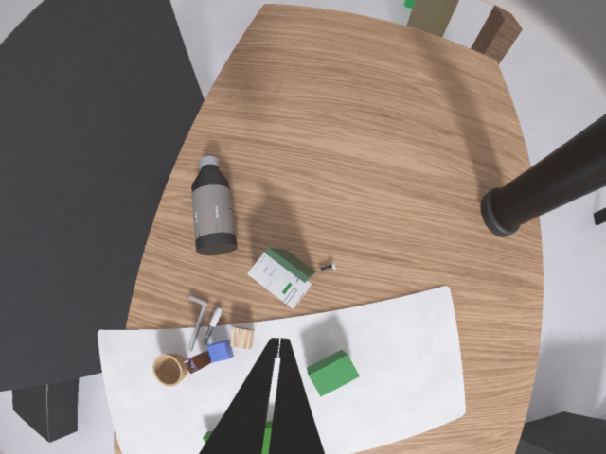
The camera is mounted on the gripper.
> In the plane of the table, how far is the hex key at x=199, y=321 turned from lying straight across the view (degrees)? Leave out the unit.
72
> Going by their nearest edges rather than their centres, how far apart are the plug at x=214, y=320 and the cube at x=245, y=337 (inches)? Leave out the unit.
1
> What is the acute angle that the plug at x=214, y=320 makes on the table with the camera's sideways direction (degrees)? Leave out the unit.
67
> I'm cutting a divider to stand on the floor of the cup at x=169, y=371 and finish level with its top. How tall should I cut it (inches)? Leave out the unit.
1
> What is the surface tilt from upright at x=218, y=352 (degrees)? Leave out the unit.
90
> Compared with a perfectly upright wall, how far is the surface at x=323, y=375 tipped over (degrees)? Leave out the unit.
89
